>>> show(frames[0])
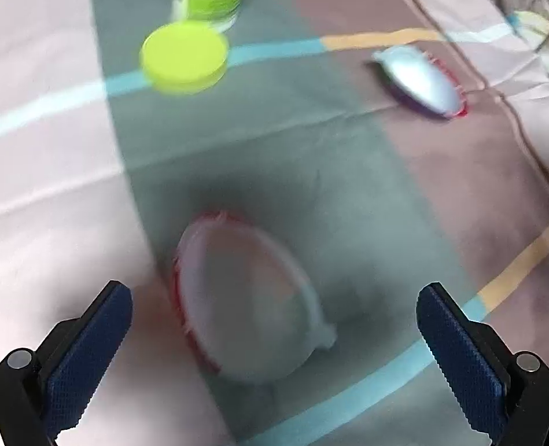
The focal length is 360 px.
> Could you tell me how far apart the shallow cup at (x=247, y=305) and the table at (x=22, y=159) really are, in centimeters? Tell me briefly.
~14.3 cm
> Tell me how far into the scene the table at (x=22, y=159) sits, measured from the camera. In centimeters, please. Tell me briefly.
15.7 cm.
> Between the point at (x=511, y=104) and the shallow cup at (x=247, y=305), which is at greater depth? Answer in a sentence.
The point at (x=511, y=104) is the farther one.
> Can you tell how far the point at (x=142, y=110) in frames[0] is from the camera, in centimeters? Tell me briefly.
About 18.3 cm from the camera.
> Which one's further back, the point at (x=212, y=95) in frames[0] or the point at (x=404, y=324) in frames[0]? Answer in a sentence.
The point at (x=212, y=95) in frames[0] lies farther out.
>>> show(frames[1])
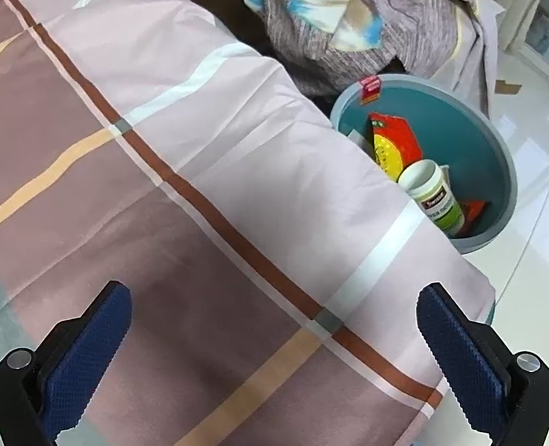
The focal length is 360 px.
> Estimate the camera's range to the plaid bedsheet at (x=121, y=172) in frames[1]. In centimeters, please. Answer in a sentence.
The depth is 22.9 cm.
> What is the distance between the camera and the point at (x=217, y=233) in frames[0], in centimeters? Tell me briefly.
15.9 cm, roughly.
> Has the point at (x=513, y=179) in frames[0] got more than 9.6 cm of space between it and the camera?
Yes
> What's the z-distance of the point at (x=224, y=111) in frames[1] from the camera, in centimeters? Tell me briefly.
Roughly 25.6 cm.
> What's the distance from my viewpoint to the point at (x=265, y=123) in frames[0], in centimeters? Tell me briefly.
19.7 cm from the camera.
